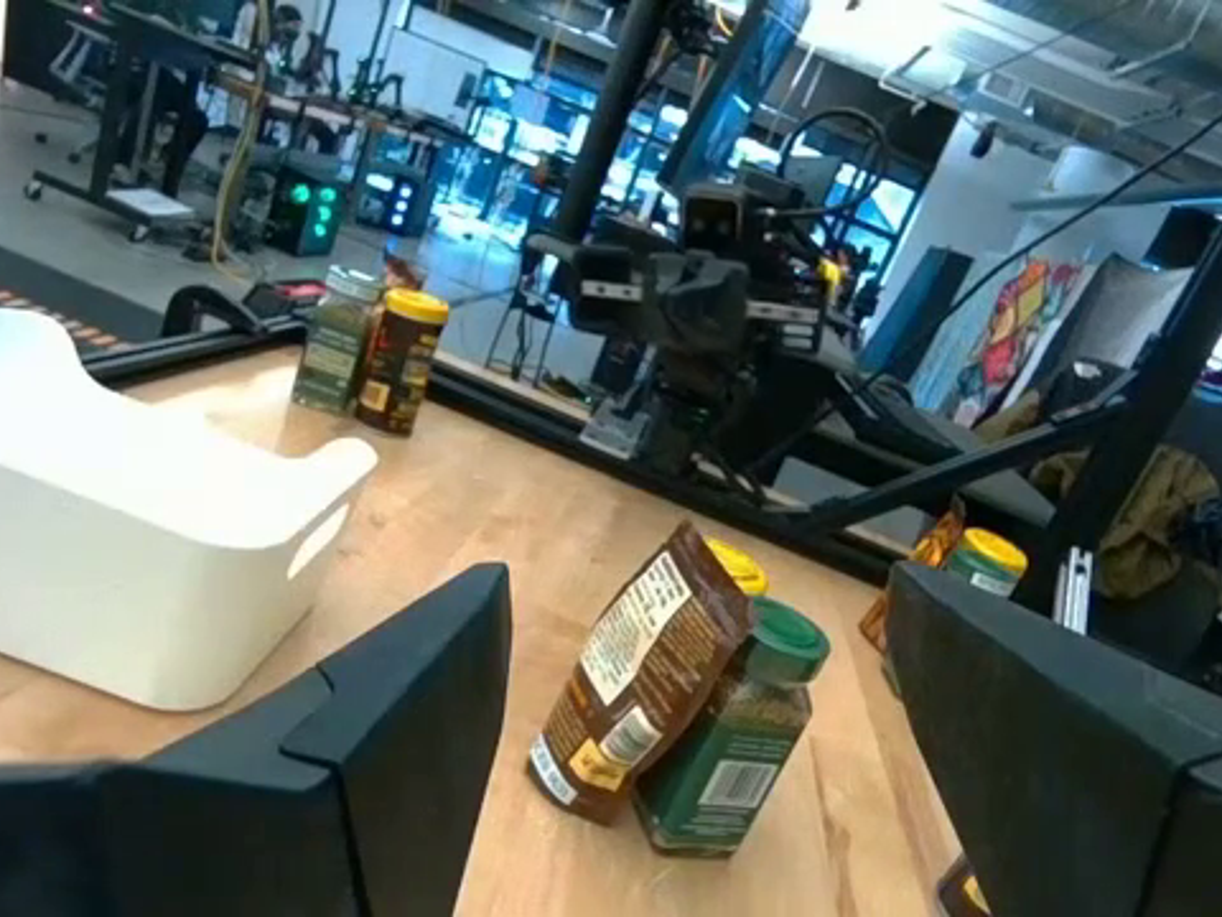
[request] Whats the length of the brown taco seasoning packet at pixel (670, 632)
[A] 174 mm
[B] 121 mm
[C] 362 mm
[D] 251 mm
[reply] B
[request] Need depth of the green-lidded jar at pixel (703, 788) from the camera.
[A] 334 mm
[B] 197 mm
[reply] A
